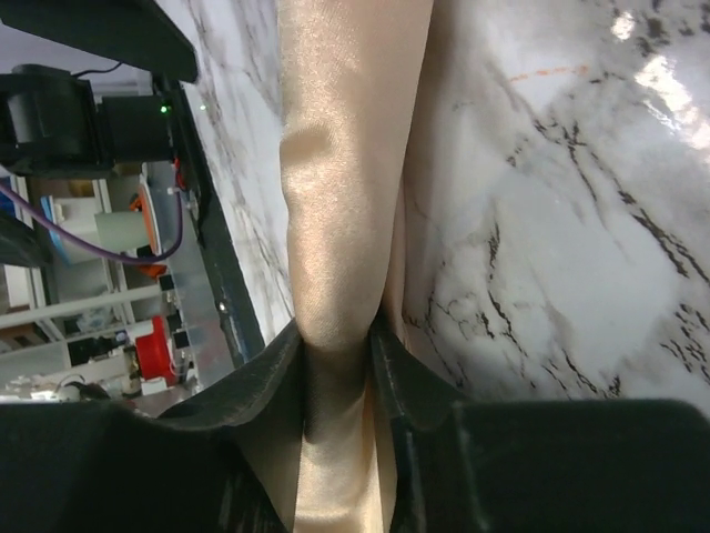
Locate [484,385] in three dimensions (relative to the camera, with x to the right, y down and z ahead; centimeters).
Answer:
(3.4, 3.1, 11.6)

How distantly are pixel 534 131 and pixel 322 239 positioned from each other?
0.176ft

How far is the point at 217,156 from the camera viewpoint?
1.078 ft

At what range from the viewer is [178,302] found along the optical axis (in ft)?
2.765

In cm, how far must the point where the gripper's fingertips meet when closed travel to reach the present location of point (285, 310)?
11.5

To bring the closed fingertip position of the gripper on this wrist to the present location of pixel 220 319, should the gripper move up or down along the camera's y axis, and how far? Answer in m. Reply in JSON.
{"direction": "down", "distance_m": 0.031}

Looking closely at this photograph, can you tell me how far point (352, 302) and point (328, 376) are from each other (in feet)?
0.079

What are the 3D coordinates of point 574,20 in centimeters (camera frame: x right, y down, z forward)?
(3.8, -4.3, 7.5)

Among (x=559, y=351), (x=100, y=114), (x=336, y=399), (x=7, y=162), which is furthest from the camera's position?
(x=100, y=114)

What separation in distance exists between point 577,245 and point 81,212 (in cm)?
244.9

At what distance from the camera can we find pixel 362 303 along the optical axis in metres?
0.117

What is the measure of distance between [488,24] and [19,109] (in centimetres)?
39.2

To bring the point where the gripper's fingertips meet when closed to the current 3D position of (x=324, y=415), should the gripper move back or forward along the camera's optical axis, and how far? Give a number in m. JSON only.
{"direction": "back", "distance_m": 0.022}

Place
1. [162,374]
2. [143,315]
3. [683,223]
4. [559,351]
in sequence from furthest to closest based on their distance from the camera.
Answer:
[143,315]
[162,374]
[559,351]
[683,223]

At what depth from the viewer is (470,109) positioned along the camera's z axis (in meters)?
0.100

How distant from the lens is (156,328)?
1070 millimetres

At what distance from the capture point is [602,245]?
0.261 ft

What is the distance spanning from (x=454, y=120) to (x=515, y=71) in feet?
0.066

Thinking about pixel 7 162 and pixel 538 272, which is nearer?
pixel 538 272

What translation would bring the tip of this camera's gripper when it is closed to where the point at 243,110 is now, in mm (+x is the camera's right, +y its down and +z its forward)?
(-60, -111, 101)

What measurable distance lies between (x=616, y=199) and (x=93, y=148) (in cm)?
41.7

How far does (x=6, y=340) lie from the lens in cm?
209.4

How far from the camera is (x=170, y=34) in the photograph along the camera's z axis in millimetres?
141

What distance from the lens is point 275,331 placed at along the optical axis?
0.287 metres

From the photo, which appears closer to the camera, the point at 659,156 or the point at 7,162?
the point at 659,156

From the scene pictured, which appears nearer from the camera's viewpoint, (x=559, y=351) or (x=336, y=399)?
(x=559, y=351)

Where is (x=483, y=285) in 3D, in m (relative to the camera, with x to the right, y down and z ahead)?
(0.031, 0.004, 0.109)
